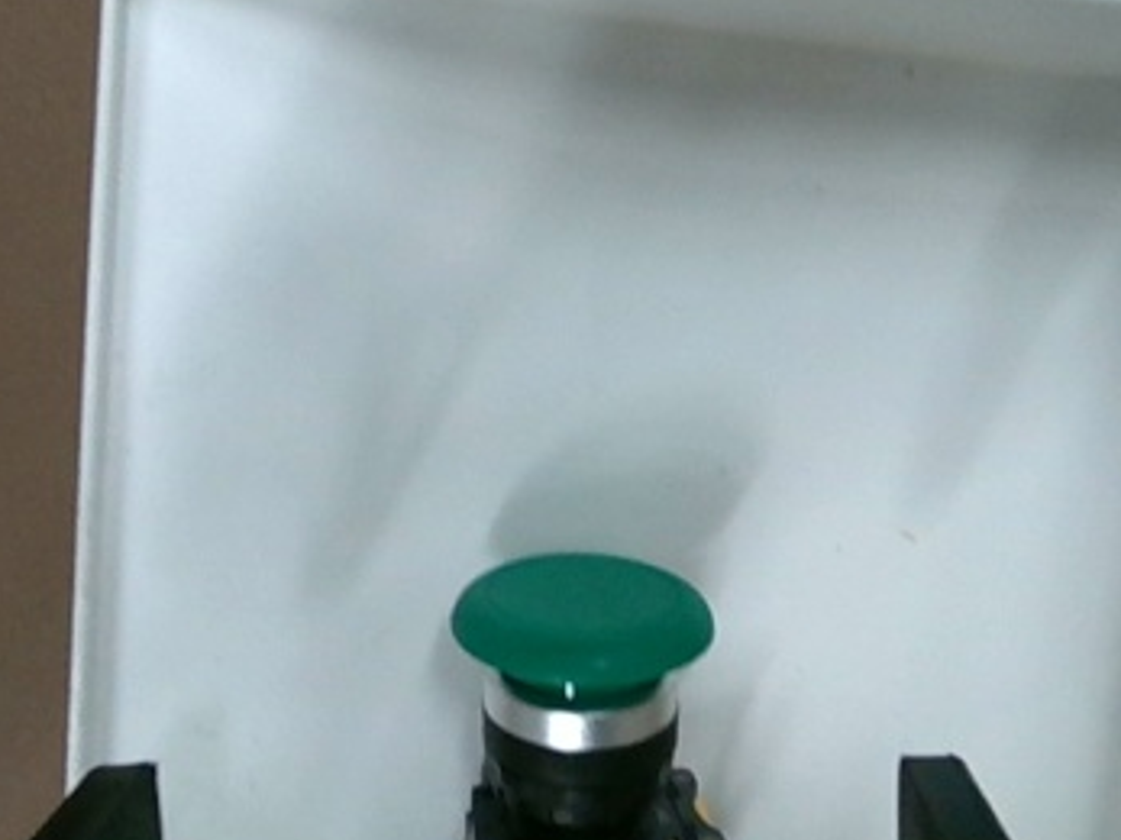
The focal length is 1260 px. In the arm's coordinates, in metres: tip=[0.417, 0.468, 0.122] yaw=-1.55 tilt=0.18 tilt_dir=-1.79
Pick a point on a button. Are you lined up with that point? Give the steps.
Button: at (583, 789)
Spot straight below the gripper: (521, 747)
Gap right in the image ≈ 0.008 m
Gap up in the image ≈ -0.006 m
Image right, in the arm's axes = (cos(yaw), sin(yaw)) = (cos(-1.55), sin(-1.55)) = (0.021, -1.000)
Image up, in the arm's axes = (-sin(yaw), cos(yaw)) = (1.000, 0.021)
Move = gap right × image right + gap up × image up = 0.008 × (0.021, -1.000) + (-0.006) × (1.000, 0.021) = (-0.006, -0.008) m
New position = tip + move = (0.417, 0.468) + (-0.006, -0.008) = (0.411, 0.460) m
Distance to move = √((-0.006)² + (-0.008)²) = 0.010 m
Lined up (within 0.02 m)? 0.010 < 0.02, so yes
